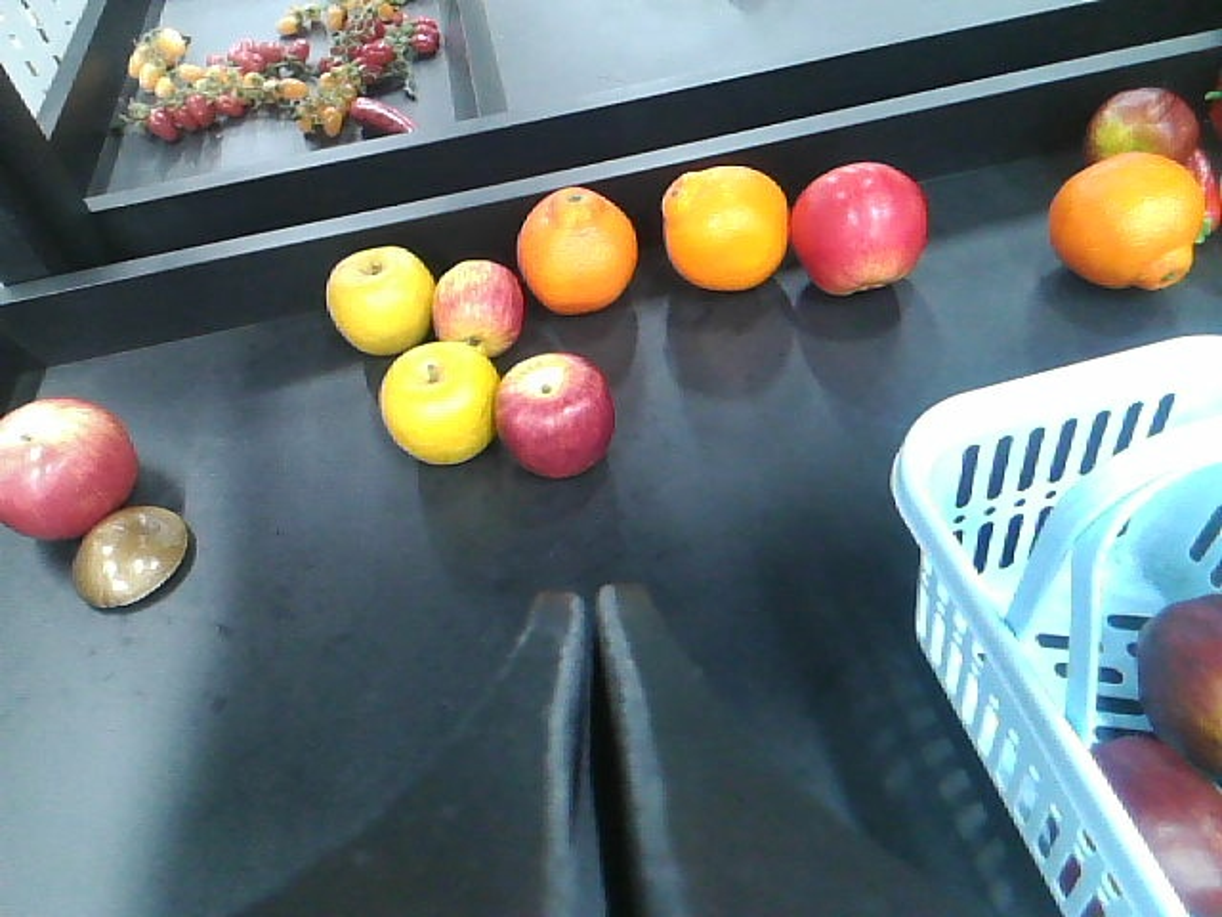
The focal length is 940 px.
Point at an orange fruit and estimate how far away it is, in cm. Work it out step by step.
Position in the image: (1127, 218)
Edge pixels: (1122, 288), (1129, 154)
Size in the image = √((1129 − 1122)² + (288 − 154)²) = 134 px
True size ≈ 8.9 cm
Distance = focal length × true size ÷ size in the image = 940 × 8.9 ÷ 134 = 62.4 cm
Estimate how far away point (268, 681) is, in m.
0.551
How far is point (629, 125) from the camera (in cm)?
82.4
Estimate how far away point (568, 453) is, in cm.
59.1
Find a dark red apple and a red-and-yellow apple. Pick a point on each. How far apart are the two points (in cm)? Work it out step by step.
Dark red apple: pixel (860, 220), depth ≈ 65.0 cm
Red-and-yellow apple: pixel (478, 297), depth ≈ 67.6 cm
Offset across the image ≈ 27.0 cm
Depth offset = 67.6 − 65.0 = 2.6 cm
Straight-line distance = √(offset across the image² + depth offset²) = √(27.0² + 2.6²) = 27.1 cm
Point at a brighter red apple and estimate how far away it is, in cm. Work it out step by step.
Position in the image: (69, 467)
Edge pixels: (69, 398), (69, 537)
Size in the image = 537 − 398 = 139 px
True size ≈ 9.0 cm
Distance = focal length × true size ÷ size in the image = 940 × 9.0 ÷ 139 = 60.9 cm
